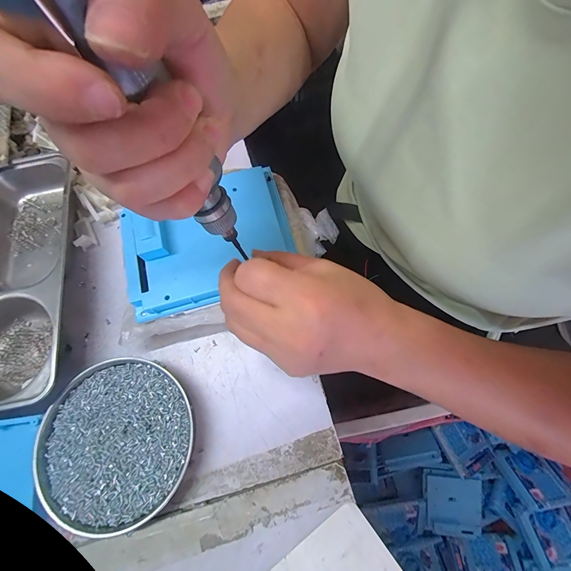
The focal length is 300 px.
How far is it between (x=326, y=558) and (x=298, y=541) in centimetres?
2.5

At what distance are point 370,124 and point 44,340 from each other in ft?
1.220

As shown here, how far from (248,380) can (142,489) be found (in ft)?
0.403

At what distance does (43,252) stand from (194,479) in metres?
0.307

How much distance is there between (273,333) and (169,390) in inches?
6.56

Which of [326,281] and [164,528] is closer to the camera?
[326,281]

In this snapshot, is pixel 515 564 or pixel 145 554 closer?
pixel 145 554

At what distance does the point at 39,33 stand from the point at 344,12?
28.0 centimetres

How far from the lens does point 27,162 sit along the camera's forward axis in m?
0.352

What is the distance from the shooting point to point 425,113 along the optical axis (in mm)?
181

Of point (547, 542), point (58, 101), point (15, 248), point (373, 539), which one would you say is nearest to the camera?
point (58, 101)

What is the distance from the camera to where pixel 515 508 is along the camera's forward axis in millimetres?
697

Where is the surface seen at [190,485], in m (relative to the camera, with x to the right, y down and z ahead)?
(-0.085, 0.179, 0.265)

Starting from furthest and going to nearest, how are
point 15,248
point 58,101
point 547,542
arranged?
point 547,542 > point 15,248 > point 58,101

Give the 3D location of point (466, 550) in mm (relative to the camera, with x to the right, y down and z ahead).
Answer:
(428, 626, 700)

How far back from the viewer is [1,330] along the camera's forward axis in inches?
12.19

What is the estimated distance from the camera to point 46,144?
0.377 metres

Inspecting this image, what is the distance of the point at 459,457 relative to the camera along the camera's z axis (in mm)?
669

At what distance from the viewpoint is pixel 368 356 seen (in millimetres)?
193

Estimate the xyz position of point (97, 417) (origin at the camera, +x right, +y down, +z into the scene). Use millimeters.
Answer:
(-174, 122, 275)

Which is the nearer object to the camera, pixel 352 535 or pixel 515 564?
pixel 352 535

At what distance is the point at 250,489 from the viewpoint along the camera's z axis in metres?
0.258

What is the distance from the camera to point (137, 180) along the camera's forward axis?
0.120 m
